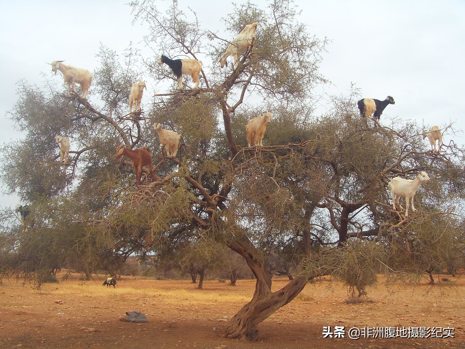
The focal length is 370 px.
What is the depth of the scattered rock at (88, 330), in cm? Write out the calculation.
Opposite edges: (80, 328), (95, 330)
True span ≈ 38.7 cm
Span in the image = √((95 − 80)² + (330 − 328)²) = 15 px
Depth = focal length × true span / span in the image = 370 × 38.7 / 15 = 954.6 cm
